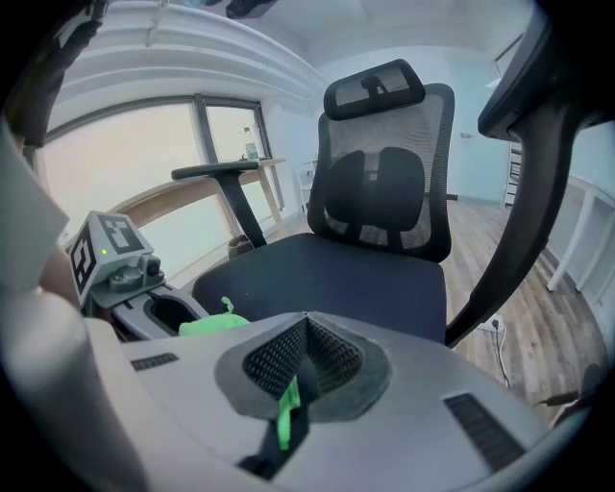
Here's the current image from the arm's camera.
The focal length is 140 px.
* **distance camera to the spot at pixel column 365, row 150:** 409 mm
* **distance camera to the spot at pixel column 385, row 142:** 363 mm
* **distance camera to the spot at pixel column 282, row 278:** 328 mm
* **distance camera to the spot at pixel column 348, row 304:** 234 mm
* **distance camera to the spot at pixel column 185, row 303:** 142 mm
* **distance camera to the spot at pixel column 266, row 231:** 1797 mm
